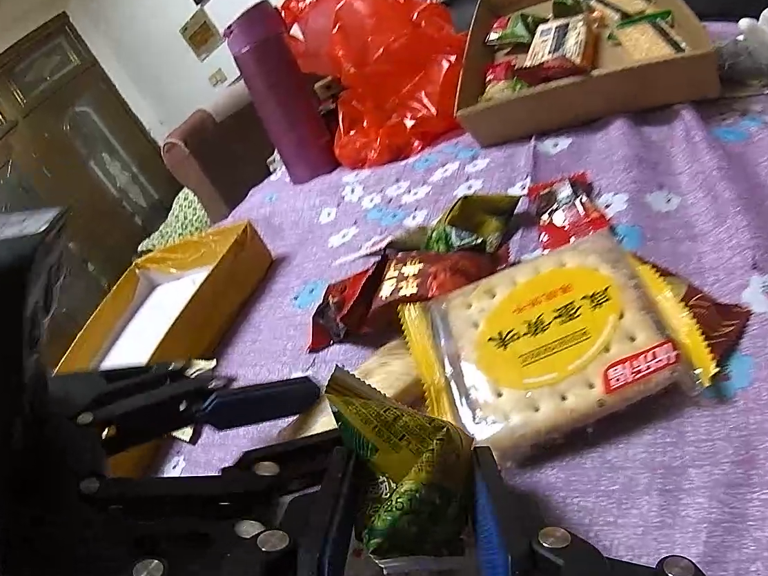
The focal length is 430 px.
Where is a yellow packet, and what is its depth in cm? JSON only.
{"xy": [415, 455], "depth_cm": 10.7}
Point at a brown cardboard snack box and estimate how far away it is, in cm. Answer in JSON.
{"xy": [622, 85], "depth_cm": 21.5}
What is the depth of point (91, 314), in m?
2.431
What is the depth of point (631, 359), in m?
0.121
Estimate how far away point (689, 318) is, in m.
0.121
